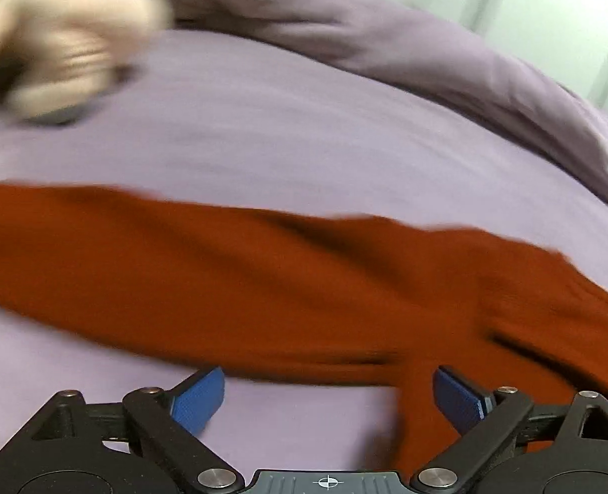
Where in the image can you see the sheet? Answer: (x=274, y=138)
